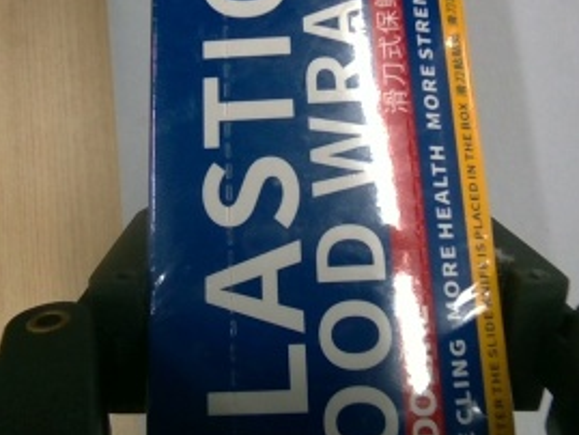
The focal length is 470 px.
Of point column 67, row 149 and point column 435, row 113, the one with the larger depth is point column 67, row 149.
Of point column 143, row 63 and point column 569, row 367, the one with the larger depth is point column 143, row 63.
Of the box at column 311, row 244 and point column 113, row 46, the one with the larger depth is point column 113, row 46.
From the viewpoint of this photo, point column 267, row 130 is 0.062 meters away.
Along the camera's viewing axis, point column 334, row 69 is 0.063 meters out.
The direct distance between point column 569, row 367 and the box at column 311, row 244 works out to 0.040 meters.
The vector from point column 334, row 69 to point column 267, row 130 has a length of 0.012 meters.
